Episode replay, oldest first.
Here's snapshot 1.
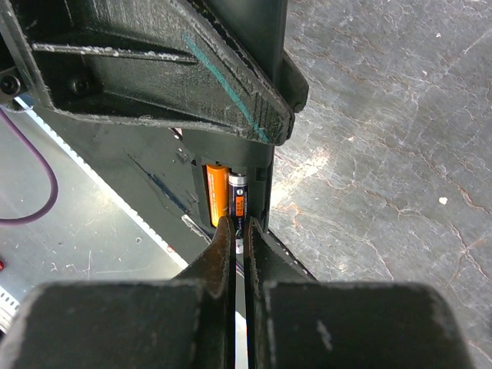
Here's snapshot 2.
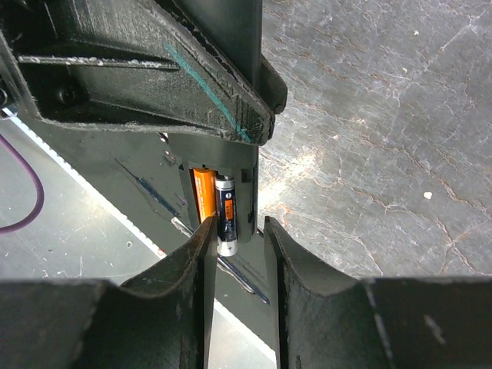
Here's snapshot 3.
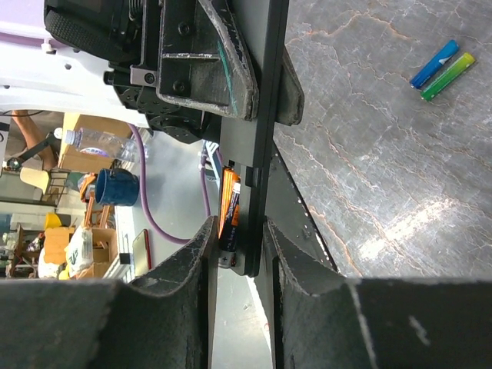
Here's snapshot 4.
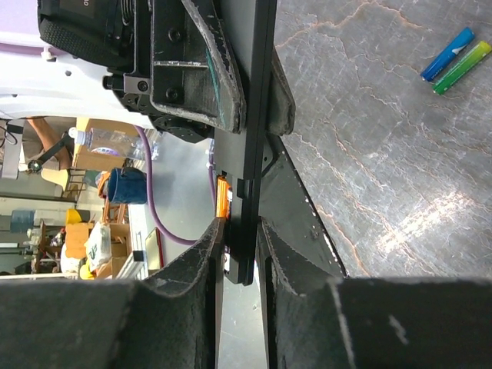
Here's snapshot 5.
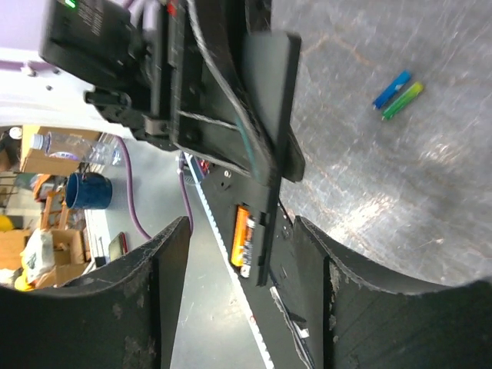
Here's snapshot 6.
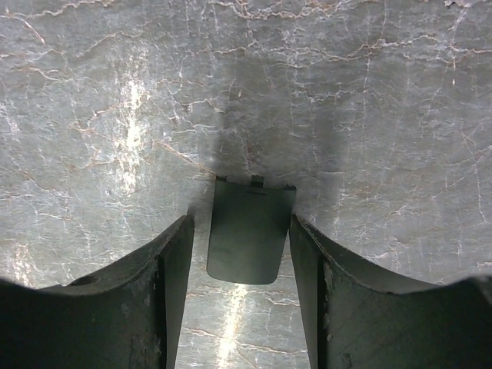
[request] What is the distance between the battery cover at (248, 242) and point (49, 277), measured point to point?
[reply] 11.6 cm
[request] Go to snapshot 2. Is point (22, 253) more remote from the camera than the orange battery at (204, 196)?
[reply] Yes
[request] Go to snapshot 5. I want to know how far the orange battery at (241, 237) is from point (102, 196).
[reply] 63.8 cm
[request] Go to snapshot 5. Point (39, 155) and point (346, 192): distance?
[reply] 86.2 cm
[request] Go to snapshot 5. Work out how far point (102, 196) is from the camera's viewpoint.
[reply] 72.9 cm
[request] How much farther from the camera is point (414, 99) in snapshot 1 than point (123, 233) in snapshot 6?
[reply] 8.4 cm
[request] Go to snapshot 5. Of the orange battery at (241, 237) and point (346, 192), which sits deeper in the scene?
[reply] Point (346, 192)
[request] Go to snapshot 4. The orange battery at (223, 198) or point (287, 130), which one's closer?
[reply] Point (287, 130)
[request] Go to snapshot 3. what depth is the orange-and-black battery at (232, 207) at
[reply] 14.1 cm
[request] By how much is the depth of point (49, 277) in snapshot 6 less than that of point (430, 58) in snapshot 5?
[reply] 12.0 cm
